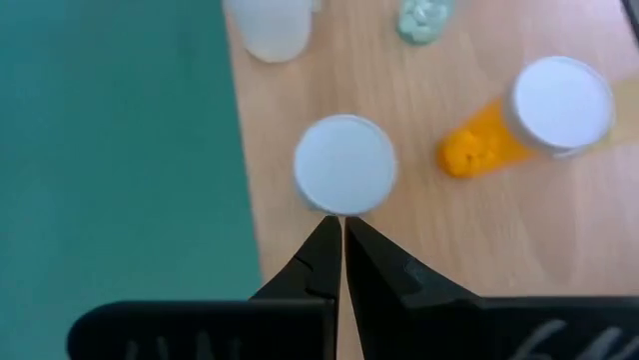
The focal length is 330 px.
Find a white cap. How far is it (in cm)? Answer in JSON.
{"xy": [344, 154], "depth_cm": 8.3}
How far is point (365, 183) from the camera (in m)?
0.082
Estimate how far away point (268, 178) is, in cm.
14.7
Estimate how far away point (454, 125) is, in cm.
15.2
